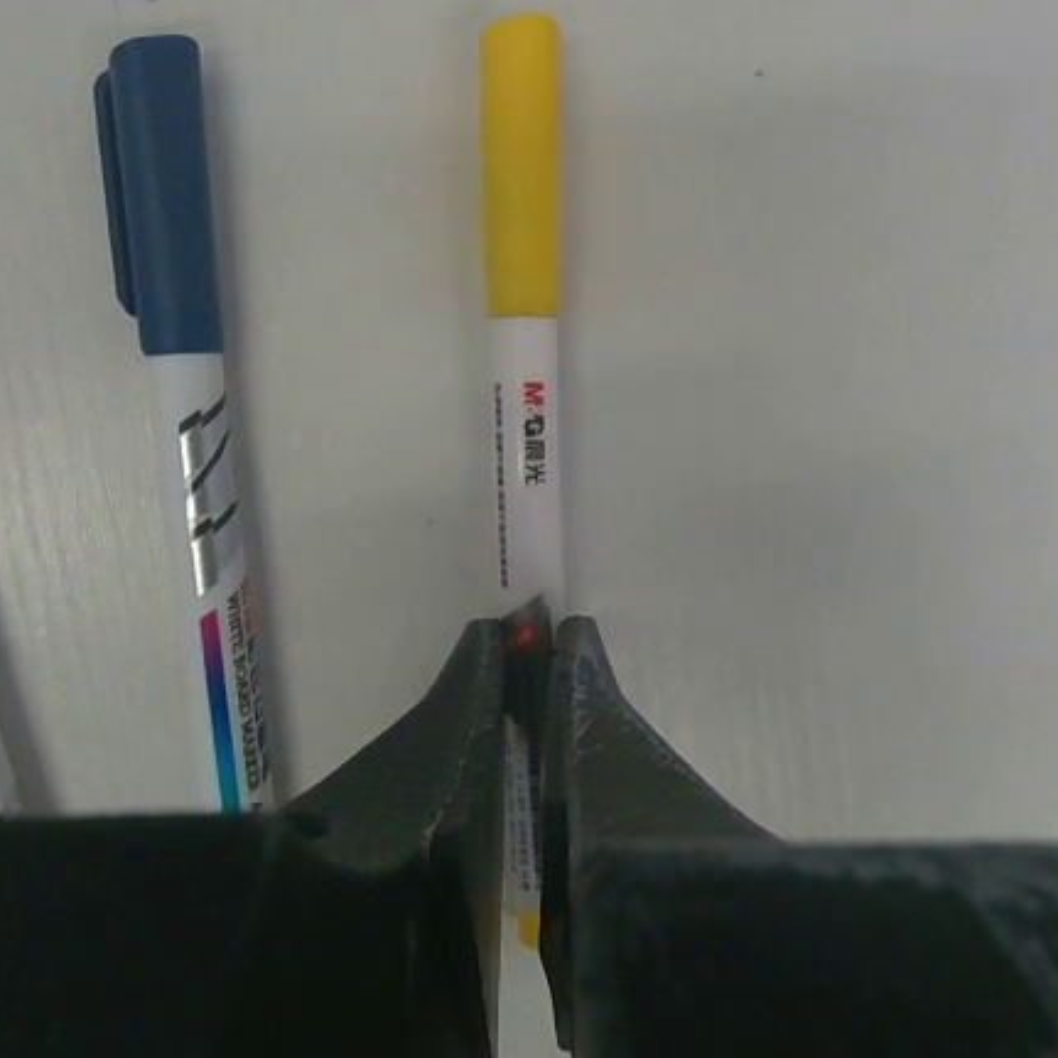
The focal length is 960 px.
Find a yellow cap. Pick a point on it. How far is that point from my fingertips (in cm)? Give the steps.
Where the fingertips would meet: pixel (536, 638), depth ≈ 14.8 cm
Yellow cap: pixel (519, 50), depth ≈ 13.2 cm
Ahead = object depth - fingertip depth = 13.2 - 14.8 = -1.6 cm
Right of the fingertips ≈ -0.2 cm
Down from the fingertips ≈ -8.4 cm
Distance = √(ahead² + right² + down²) = √((-1.6)² + (-0.2)² + (-8.4)²) = 8.6 cm
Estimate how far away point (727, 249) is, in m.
0.156
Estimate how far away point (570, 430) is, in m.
0.152
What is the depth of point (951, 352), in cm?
16.8
